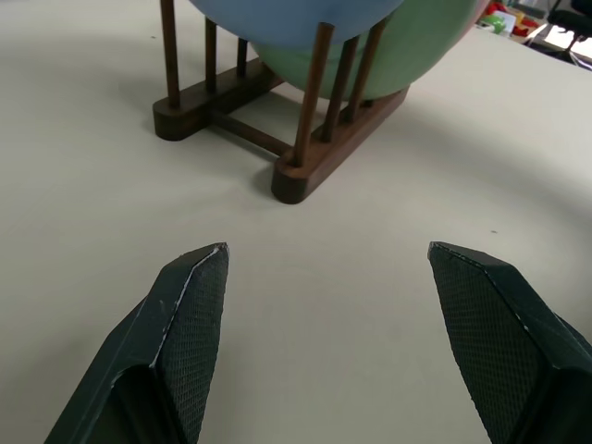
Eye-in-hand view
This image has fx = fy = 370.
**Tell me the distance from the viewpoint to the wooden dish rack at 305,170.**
0.221 m.

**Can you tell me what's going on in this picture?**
A gripper's two dark, textured fingers are open over a pale tabletop, facing a dark rack that holds blue, green and pink rounded dishes.

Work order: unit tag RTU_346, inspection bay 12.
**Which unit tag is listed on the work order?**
The unit tag listed is RTU_346.

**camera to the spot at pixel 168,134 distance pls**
0.251 m.

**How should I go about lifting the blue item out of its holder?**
Grip it gently by its exposed edge and lift it straight up so it clears the upright pegs.

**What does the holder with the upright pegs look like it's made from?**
It appears to be made of dark brown wood.

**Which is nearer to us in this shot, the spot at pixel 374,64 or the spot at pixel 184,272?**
The spot at pixel 184,272.

